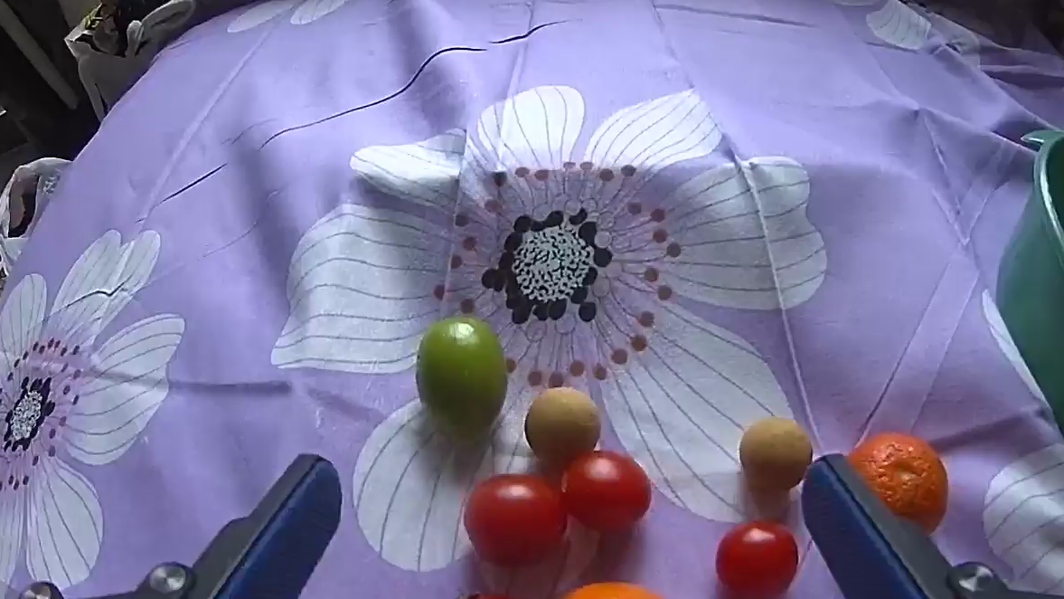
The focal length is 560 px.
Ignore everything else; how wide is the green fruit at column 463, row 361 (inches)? 1.3
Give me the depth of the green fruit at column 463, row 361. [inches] 7.3
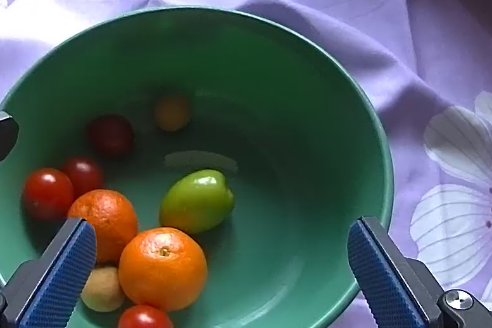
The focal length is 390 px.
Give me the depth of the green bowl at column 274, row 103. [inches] 9.8
